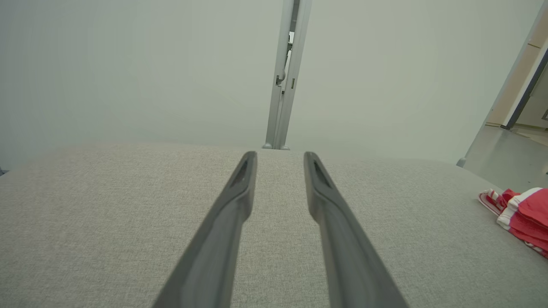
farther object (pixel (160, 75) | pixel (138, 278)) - pixel (160, 75)
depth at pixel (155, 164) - 0.376 m
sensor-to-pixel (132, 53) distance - 0.636 m
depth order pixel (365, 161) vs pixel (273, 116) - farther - pixel (273, 116)
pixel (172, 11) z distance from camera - 0.605 m
